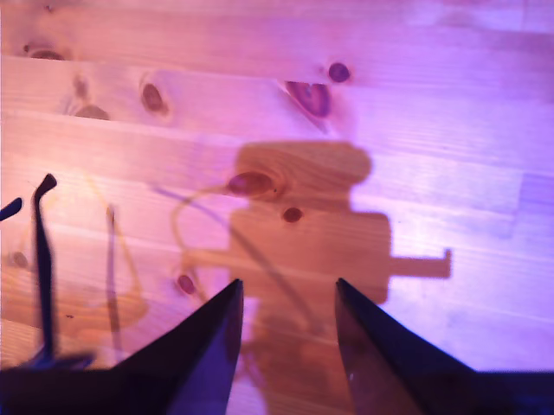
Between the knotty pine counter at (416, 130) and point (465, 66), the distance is fifty-three millimetres.
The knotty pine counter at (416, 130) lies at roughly two hundred seventy-seven millimetres from the camera.
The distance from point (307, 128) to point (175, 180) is one hundred fourteen millimetres.
